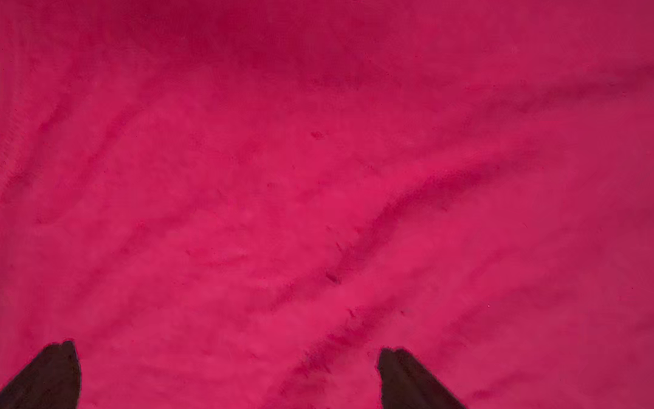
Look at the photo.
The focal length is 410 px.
Q: How much distance separates the camera from point (185, 349) (cm)? Just the number.
A: 23.8
Q: Distance from camera: which is greater, point (66, 189) or point (617, 80)?
A: point (617, 80)
Q: For this image, determine the depth of point (351, 62). [cm] Just the number.
A: 23.0
